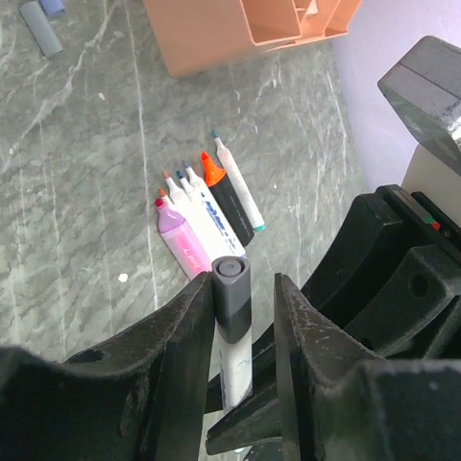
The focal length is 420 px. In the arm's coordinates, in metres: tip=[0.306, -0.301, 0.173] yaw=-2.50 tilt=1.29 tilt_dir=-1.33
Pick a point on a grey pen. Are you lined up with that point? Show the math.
Grey pen: at (230, 266)
Where the gripper would land, going straight down: (27, 291)
Offset right in the picture ≈ -0.017 m, after correcting for the viewing angle (in raw pixels, the point is right of the landing spot)
Offset up in the picture ≈ 0.004 m
Picture right, in the arm's axes = (cos(yaw), sin(yaw)) = (cos(-2.50), sin(-2.50)) = (-0.801, -0.598)
Picture up, in the arm's axes = (-sin(yaw), cos(yaw)) = (0.598, -0.801)
Move = offset right * picture right + offset up * picture up = -0.017 * (-0.801, -0.598) + 0.004 * (0.598, -0.801) = (0.016, 0.007) m
Goal = tip + move = (0.306, -0.301) + (0.016, 0.007) = (0.322, -0.294) m
Distance to move = sqrt(0.016^2 + 0.007^2) = 0.017 m
Lined up (within 0.02 m)? 0.017 < 0.02, so yes
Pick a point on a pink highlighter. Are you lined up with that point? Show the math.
Pink highlighter: at (177, 232)
Where the gripper would land, going straight down: (27, 291)
Offset right in the picture ≈ 0.100 m
Offset up in the picture ≈ 0.052 m
Picture right, in the arm's axes = (cos(yaw), sin(yaw)) = (cos(-2.50), sin(-2.50)) = (-0.801, -0.598)
Picture up, in the arm's axes = (-sin(yaw), cos(yaw)) = (0.598, -0.801)
Move = offset right * picture right + offset up * picture up = 0.100 * (-0.801, -0.598) + 0.052 * (0.598, -0.801) = (-0.049, -0.101) m
Goal = tip + move = (0.306, -0.301) + (-0.049, -0.101) = (0.257, -0.402) m
Distance to move = sqrt((-0.049)^2 + (-0.101)^2) = 0.112 m
Lined up (within 0.02 m)? 0.112 >= 0.02, so no
